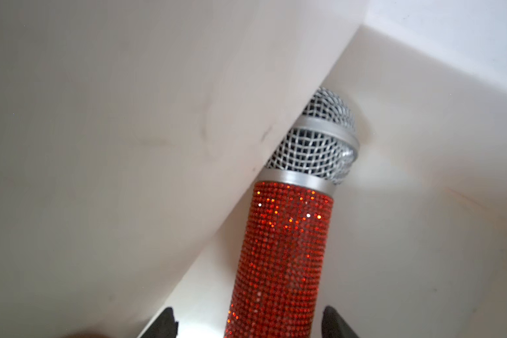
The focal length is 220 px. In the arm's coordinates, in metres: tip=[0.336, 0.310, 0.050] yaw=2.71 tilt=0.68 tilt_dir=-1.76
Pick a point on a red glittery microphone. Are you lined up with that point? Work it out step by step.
Red glittery microphone: pixel (283, 271)
Spot straight below the gripper: (247, 319)
Offset right in the picture: about 0.016 m
Offset up in the picture: about 0.020 m
Picture right, in the arm's axes = (cos(yaw), sin(yaw)) = (cos(2.71), sin(2.71)) = (-0.908, 0.418)
Picture up, in the arm's axes = (-sin(yaw), cos(yaw)) = (-0.418, -0.908)
Move = offset right * picture right + offset up * picture up = 0.016 * (-0.908, 0.418) + 0.020 * (-0.418, -0.908) = (-0.023, -0.011) m
New position = tip + move = (0.336, 0.310) + (-0.023, -0.011) = (0.313, 0.299) m
Length of the move = sqrt((-0.023)^2 + (-0.011)^2) = 0.025 m
Lined up (within 0.02 m)? 0.025 >= 0.02, so no
